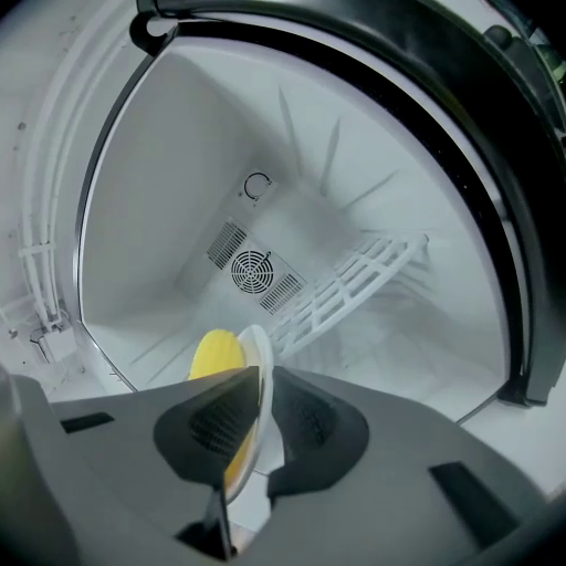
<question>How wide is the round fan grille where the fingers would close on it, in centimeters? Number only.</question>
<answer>8.0</answer>
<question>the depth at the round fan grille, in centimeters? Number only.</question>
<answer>30.6</answer>
